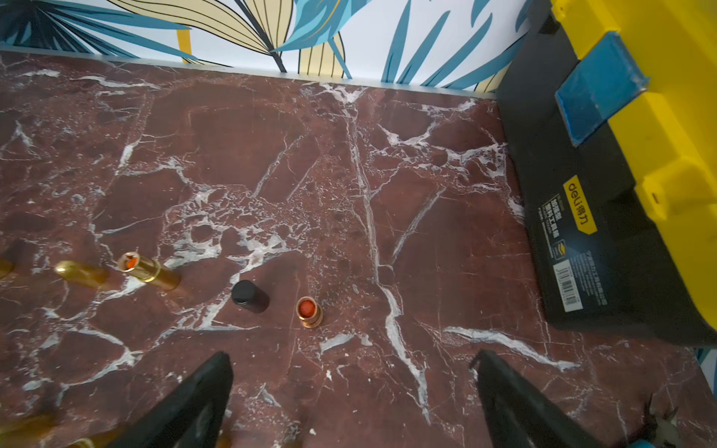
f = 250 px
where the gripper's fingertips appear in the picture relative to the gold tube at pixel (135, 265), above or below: Below.
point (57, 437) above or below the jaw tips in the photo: Below.
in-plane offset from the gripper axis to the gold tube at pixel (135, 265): 18 cm left, then 4 cm down.
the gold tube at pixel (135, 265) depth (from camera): 21 cm.
